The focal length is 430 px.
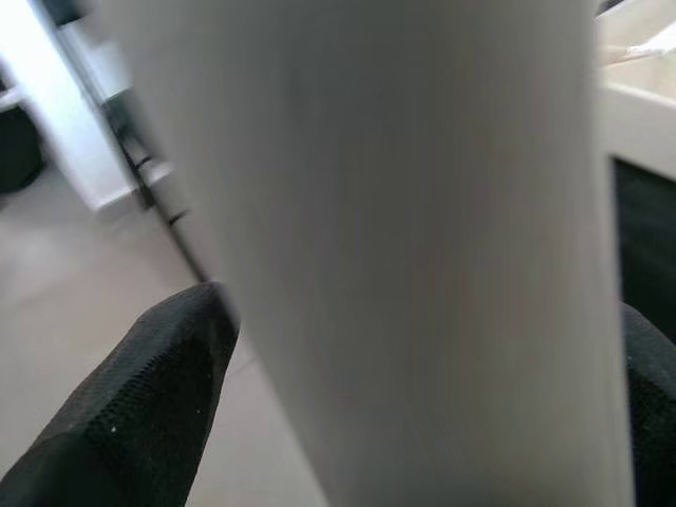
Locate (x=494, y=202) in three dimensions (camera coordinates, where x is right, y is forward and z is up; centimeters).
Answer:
(1.8, 5.1, 0.6)

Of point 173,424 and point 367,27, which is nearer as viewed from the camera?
point 367,27

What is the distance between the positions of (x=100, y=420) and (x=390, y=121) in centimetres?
5.3

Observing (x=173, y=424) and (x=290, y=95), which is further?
(x=173, y=424)

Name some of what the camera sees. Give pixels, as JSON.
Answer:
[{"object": "leg", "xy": [401, 265]}]

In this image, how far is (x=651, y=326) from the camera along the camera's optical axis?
70 millimetres

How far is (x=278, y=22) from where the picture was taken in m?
0.04

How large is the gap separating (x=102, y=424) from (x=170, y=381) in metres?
0.01

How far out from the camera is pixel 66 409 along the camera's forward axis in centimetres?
5.9

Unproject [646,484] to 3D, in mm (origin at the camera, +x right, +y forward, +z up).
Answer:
(44, 62, -34)

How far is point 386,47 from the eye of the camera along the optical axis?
41 mm

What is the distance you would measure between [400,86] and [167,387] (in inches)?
2.15

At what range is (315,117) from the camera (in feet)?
0.15

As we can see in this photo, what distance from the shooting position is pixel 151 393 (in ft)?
0.20

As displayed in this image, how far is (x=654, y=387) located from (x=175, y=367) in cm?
7.1

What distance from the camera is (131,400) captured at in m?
0.06

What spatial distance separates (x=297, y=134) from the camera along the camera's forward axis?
46mm
